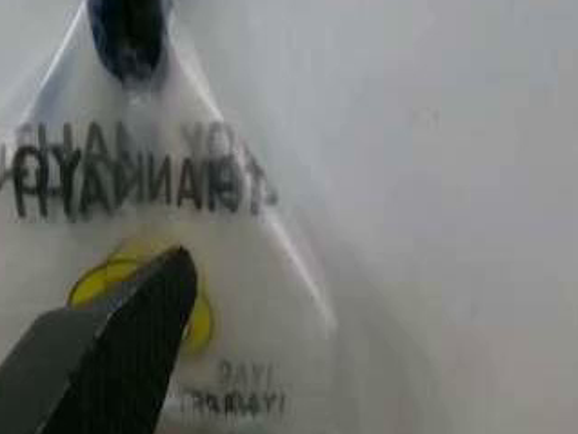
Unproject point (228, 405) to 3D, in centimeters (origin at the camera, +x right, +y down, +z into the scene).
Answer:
(-5.0, 11.9, 50.4)

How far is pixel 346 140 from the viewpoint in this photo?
0.503 meters

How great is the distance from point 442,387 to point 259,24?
0.291m

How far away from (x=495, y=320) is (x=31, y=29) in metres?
0.434

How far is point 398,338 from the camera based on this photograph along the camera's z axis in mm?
527

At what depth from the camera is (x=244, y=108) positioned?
50.9 centimetres

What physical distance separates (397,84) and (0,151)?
0.315 m

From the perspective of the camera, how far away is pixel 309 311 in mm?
468

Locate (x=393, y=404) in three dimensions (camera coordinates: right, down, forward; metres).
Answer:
(0.098, 0.131, 0.539)

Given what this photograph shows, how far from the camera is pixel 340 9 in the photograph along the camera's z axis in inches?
19.12

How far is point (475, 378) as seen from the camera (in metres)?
0.526

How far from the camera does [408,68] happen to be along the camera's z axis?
48.6 cm

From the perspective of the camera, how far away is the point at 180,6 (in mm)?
500

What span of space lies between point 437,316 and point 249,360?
169 millimetres

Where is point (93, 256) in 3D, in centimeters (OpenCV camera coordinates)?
(-15.9, 2.6, 51.6)

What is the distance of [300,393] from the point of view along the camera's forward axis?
1.571ft

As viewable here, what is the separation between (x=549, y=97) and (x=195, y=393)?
1.164ft

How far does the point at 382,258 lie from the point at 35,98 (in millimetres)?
293
